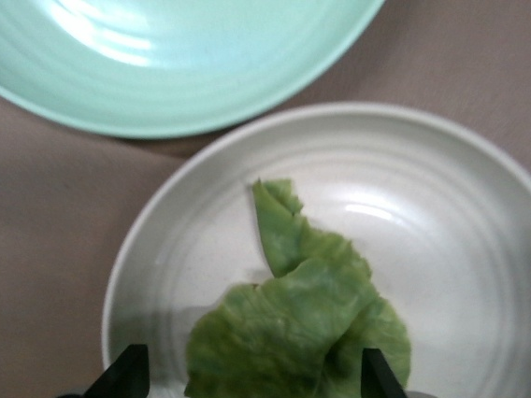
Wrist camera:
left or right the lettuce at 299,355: right
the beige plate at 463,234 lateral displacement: right 9.2 centimetres
